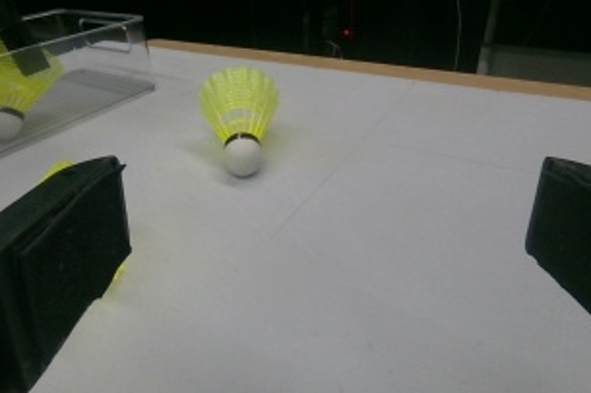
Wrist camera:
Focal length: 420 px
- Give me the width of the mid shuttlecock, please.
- ~4.9 centimeters
